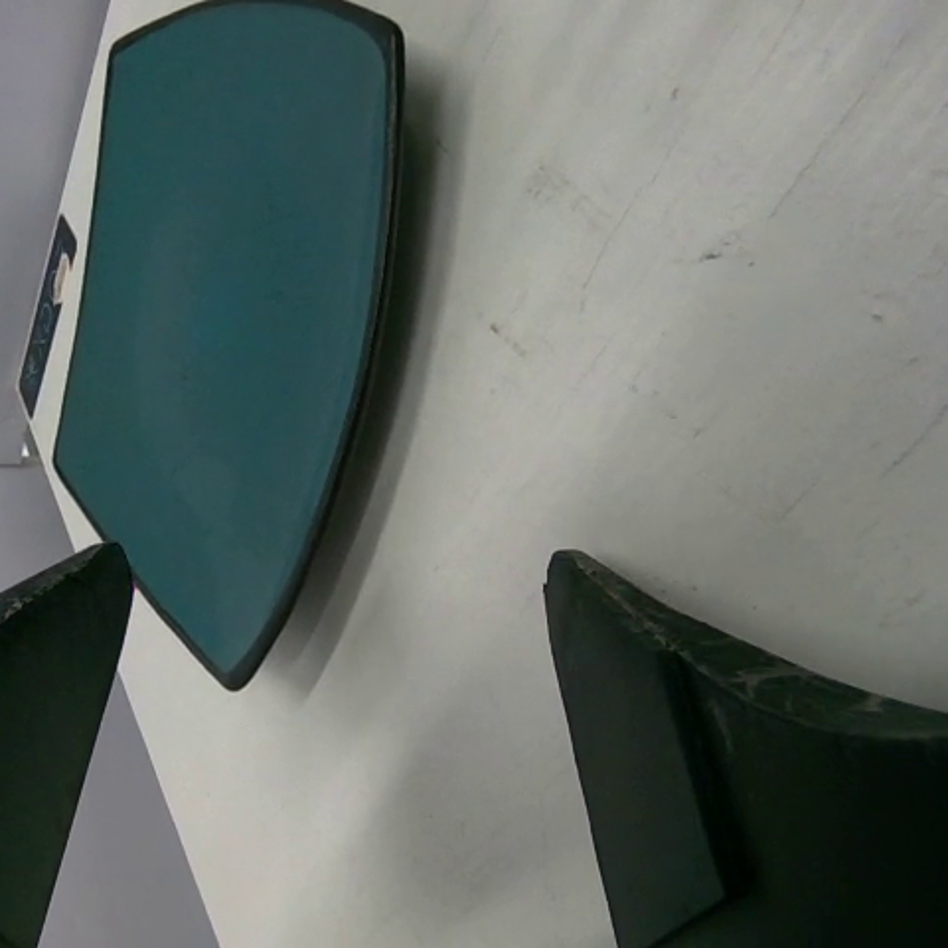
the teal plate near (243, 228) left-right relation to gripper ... Left
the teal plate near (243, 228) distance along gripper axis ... 113 mm
